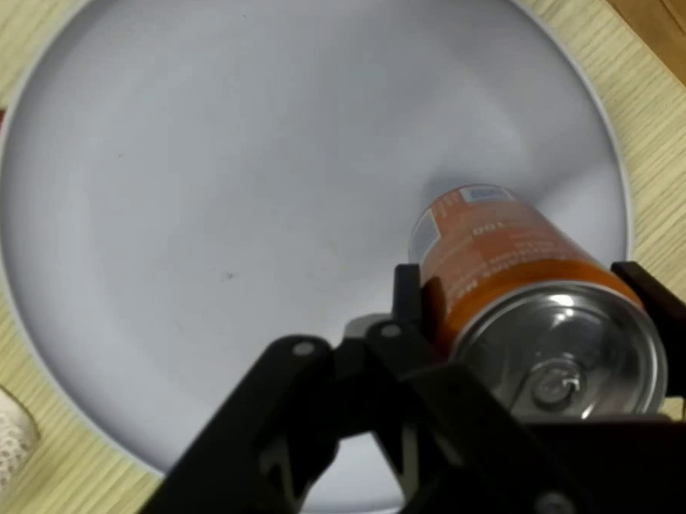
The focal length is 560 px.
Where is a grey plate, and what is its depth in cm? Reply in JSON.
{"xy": [229, 157], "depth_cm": 23.4}
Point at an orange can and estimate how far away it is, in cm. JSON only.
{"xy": [526, 268], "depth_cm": 13.3}
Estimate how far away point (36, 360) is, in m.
0.242
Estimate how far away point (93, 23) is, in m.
0.208
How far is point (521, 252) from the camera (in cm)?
14.0
